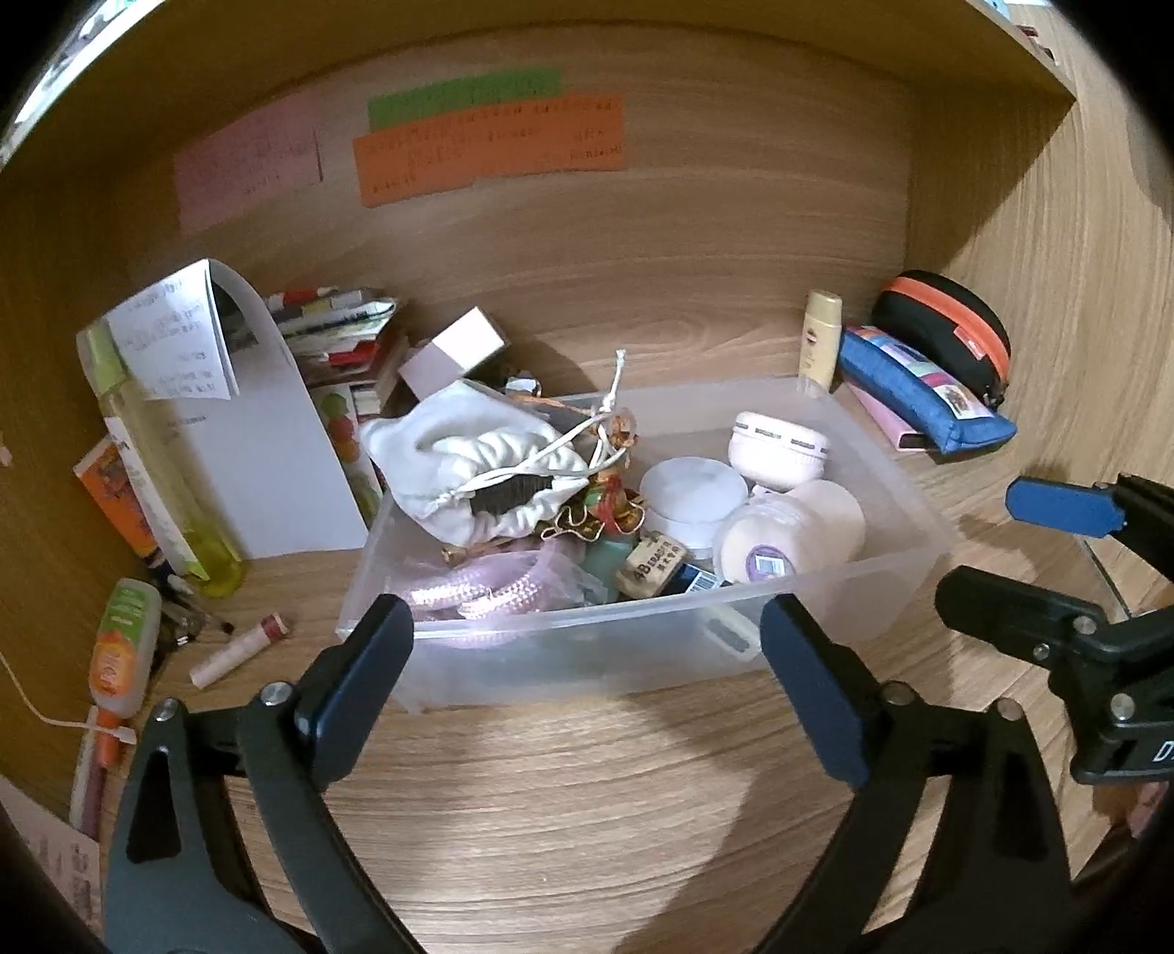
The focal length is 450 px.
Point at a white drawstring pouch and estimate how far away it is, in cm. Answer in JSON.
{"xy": [477, 470], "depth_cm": 17.5}
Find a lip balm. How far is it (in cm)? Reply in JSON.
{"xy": [238, 649], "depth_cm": 20.1}
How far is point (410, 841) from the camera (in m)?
0.135
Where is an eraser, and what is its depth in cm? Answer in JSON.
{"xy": [649, 561], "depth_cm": 22.8}
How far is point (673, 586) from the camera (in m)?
0.228
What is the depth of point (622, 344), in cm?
38.2
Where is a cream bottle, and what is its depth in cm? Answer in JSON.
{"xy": [792, 536], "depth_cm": 17.8}
